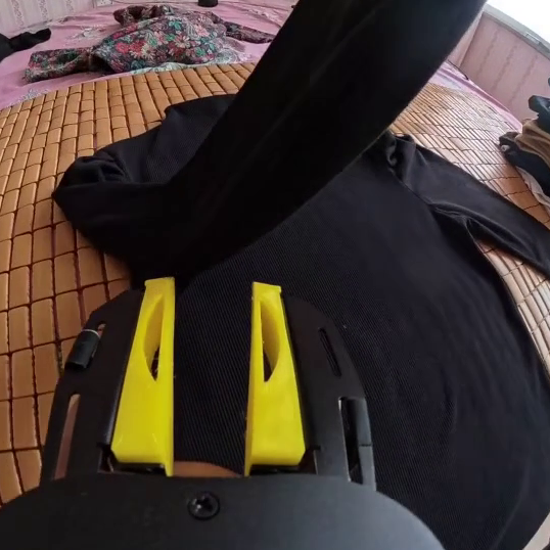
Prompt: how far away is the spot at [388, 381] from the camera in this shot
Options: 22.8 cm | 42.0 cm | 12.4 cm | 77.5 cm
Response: 22.8 cm

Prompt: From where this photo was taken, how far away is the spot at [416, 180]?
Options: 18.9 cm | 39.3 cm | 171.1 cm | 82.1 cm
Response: 39.3 cm

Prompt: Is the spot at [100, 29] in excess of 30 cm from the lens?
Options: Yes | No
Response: Yes

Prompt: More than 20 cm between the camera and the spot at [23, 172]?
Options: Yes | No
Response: Yes

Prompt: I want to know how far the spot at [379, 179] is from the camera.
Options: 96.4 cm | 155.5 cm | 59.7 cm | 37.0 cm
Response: 37.0 cm

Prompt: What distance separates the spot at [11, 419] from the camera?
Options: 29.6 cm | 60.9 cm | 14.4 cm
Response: 14.4 cm

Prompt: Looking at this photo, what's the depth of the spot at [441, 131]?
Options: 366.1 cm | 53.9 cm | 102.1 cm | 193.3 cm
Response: 53.9 cm

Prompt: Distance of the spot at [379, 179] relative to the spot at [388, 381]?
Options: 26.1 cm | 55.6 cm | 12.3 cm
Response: 26.1 cm

